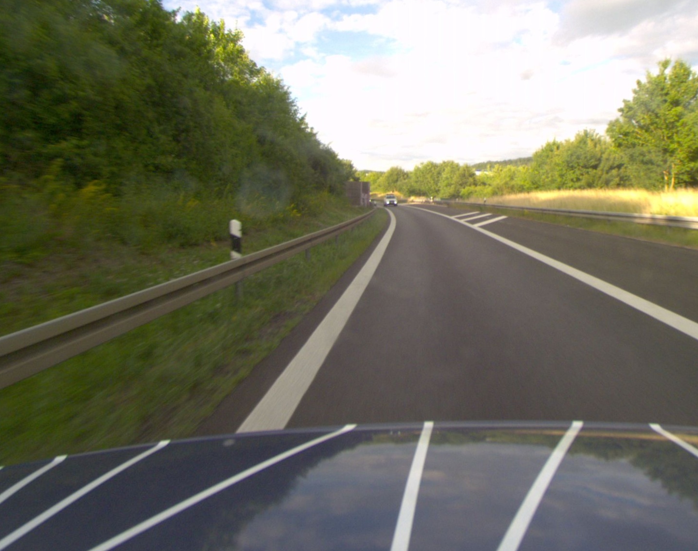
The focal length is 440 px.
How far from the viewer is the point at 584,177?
4228cm

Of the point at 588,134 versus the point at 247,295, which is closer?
the point at 247,295

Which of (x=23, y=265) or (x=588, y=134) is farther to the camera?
(x=588, y=134)

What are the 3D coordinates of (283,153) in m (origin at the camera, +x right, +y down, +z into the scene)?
(-2.85, -5.67, 20.52)

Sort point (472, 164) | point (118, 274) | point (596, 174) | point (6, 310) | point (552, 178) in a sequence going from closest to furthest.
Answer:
1. point (6, 310)
2. point (118, 274)
3. point (596, 174)
4. point (552, 178)
5. point (472, 164)

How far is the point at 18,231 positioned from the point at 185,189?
6.47 metres

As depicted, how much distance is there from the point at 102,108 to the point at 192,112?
12.7 feet

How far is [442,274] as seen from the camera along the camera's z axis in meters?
9.18

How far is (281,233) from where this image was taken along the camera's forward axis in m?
16.9

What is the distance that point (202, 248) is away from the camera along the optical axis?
11.7 meters

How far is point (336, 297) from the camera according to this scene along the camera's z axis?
26.1ft

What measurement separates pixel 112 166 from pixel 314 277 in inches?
217

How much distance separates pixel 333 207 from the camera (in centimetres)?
3189

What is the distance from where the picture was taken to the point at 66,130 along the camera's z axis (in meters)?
10.1

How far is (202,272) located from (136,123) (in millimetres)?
4640

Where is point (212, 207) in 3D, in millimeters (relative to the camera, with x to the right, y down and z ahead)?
(-3852, -2068, 13711)

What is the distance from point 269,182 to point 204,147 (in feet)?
18.7

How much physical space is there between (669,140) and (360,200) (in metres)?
37.8

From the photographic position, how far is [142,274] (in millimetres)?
8669

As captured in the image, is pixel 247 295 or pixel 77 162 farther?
pixel 77 162

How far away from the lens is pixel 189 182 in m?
14.2

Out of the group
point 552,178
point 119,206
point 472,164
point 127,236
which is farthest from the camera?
point 472,164

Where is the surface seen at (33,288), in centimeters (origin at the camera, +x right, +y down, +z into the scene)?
(-397, 8, 669)
